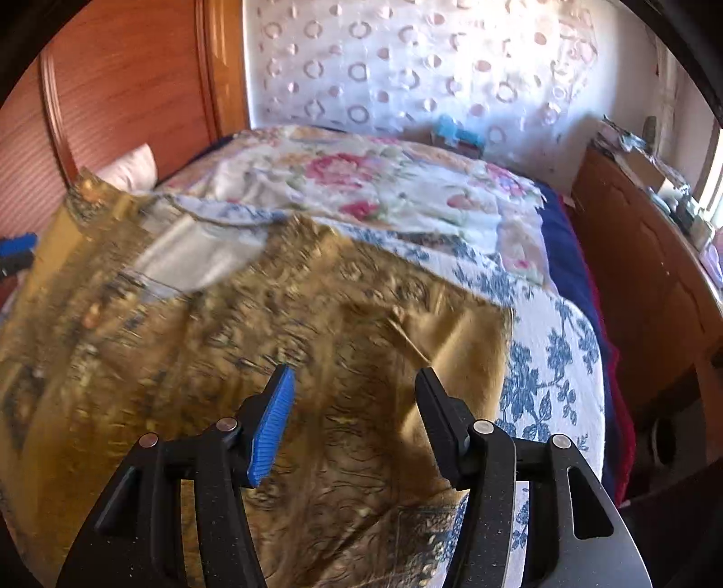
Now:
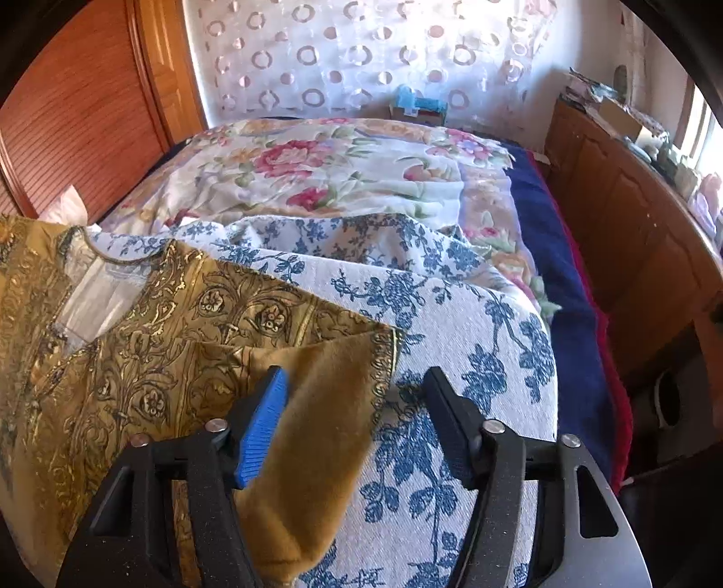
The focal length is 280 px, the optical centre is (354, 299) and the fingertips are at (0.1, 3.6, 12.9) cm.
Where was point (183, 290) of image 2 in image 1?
[318, 256]
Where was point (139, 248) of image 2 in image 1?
[245, 215]
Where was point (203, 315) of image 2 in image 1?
[342, 280]
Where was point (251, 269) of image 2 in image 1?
[386, 250]
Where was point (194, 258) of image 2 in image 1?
[328, 231]
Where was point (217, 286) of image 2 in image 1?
[354, 258]
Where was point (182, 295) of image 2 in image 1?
[316, 261]
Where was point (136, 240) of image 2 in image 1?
[238, 207]
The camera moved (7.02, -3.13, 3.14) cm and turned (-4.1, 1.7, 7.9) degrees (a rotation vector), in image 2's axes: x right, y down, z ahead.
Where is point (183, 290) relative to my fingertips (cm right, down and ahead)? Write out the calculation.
Same point in image 1: (318, 256)
Lens distortion: too large to triangulate
Depth by eye ≈ 14.6 cm
Right of the camera ≈ -10.3 cm
Down from the camera ≈ -0.6 cm
Offset = (right, down, depth) - fingertips = (-10.3, -0.6, 14.6) - (0.1, 3.6, 12.9) = (-10.4, -4.2, 1.7) cm
Is that point where the fingertips would close? no
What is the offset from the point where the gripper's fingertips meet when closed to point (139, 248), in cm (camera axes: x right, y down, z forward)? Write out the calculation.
Same point in image 1: (245, 215)
Lens distortion: too large to triangulate
Depth by eye ≈ 18.4 cm
Right of the camera ≈ -18.3 cm
Down from the camera ≈ -4.3 cm
Offset = (right, down, depth) - fingertips = (-18.3, -4.3, 18.4) - (0.1, 3.6, 12.9) = (-18.4, -7.9, 5.5) cm
Is that point where the fingertips would close? no
